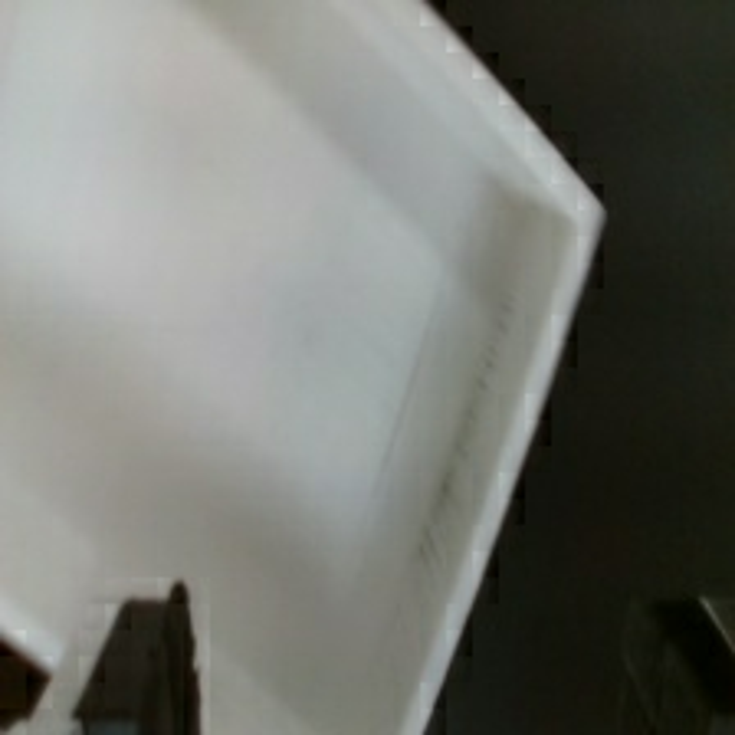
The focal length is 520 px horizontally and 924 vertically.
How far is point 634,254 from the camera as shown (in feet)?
0.468

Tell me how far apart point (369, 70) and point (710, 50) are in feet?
0.302

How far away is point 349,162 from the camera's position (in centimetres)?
13.4

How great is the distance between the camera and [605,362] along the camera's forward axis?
14.5cm

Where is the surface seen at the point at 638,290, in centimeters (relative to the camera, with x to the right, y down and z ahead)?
(7.3, -1.1, 14.4)

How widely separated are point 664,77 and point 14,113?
6.48 inches

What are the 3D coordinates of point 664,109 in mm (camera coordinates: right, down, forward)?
(78, -38, 140)

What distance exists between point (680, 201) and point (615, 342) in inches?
1.09

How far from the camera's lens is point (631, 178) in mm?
140

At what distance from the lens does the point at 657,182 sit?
0.463 ft

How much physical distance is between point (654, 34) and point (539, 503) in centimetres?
7.7

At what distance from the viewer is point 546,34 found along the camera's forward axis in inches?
5.27

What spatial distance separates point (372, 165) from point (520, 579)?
7.8 centimetres

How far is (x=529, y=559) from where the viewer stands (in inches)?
5.86

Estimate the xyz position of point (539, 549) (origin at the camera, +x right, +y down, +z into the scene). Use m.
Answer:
(0.048, 0.030, 0.149)

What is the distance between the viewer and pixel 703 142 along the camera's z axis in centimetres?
14.1

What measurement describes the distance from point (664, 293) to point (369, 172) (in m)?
0.084

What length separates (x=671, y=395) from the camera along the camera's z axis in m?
0.148
